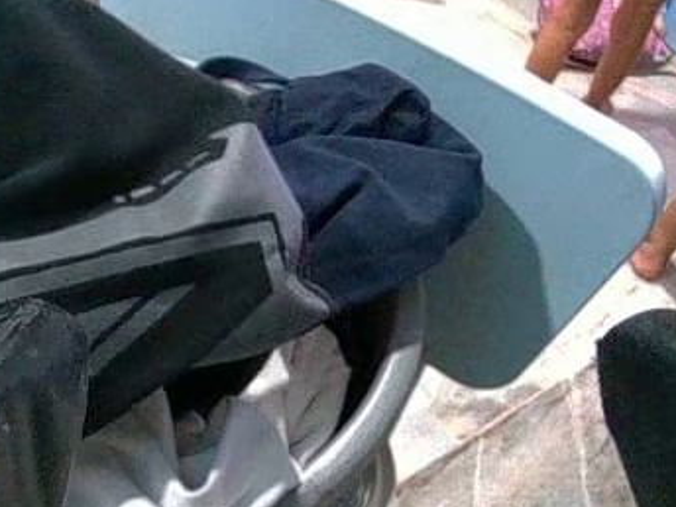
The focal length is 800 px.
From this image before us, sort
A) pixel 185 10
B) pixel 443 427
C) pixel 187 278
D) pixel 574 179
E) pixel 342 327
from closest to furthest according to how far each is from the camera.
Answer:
pixel 187 278 → pixel 342 327 → pixel 574 179 → pixel 185 10 → pixel 443 427

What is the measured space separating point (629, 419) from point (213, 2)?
45.4 cm

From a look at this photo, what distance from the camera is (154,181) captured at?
25.7 centimetres

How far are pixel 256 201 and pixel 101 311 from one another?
0.060 m

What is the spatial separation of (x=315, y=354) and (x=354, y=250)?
48 millimetres

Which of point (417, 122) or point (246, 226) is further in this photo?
point (417, 122)

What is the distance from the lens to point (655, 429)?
9.0cm

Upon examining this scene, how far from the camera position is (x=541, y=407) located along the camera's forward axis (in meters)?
1.123

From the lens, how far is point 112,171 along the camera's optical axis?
9.97 inches

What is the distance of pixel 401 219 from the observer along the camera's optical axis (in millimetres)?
353

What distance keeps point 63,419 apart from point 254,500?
0.197 meters

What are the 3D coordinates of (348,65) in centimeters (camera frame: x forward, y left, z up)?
(46.7, -0.6, 10.9)

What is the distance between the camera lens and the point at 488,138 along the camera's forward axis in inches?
17.37

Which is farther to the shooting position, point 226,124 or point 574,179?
point 574,179

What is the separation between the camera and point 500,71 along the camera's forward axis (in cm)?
43.5

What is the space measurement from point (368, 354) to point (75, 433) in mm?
271

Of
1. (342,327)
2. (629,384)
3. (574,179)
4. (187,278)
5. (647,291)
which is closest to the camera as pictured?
(629,384)

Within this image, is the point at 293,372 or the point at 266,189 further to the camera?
the point at 293,372

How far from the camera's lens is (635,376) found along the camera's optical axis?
0.093 meters

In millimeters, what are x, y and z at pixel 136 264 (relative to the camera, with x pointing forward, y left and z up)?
(241, 62, -3)

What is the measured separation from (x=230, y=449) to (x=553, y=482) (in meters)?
0.856

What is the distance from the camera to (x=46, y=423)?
84 millimetres

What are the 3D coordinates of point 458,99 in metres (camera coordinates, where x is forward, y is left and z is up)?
(0.442, -0.066, 0.084)
